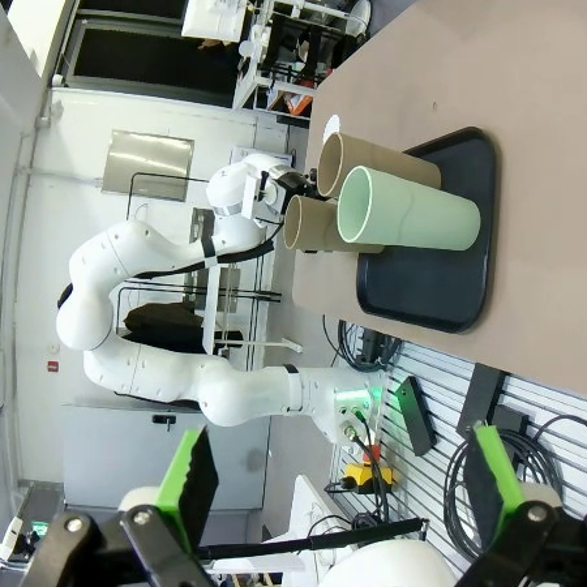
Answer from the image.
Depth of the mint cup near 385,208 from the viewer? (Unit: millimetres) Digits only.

481

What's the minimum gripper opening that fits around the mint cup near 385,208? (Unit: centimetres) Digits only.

7.5

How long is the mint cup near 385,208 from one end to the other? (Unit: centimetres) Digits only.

17.4

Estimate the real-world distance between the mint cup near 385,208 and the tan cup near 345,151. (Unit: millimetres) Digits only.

121

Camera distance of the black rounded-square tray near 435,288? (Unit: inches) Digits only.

24.7

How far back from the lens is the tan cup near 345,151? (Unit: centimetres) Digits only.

55.6

